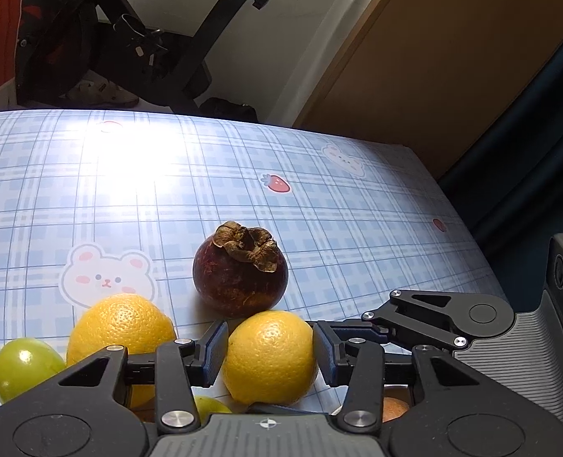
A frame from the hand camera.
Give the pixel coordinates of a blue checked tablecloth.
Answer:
<317, 206>
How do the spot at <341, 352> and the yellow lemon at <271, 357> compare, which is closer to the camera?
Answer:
spot at <341, 352>
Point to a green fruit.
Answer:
<22, 367>
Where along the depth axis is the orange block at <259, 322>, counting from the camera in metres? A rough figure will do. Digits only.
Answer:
no orange block visible
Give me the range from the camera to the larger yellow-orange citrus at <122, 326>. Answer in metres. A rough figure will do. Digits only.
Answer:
0.12
